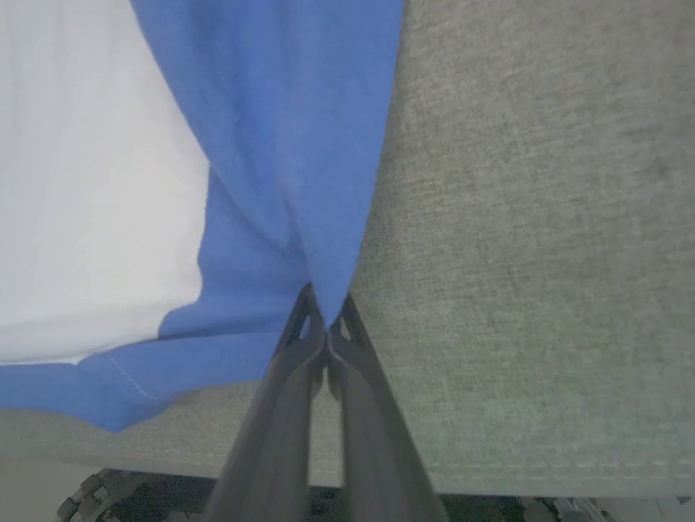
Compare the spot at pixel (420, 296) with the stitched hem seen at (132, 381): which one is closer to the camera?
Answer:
The spot at pixel (420, 296)
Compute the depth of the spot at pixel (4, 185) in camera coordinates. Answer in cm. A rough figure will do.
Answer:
17 cm
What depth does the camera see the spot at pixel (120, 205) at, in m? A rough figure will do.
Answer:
0.16 m
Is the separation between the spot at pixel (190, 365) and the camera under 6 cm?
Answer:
No
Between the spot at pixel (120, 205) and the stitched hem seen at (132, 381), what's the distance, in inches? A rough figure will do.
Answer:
3 in
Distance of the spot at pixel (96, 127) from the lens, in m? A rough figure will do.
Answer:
0.15 m
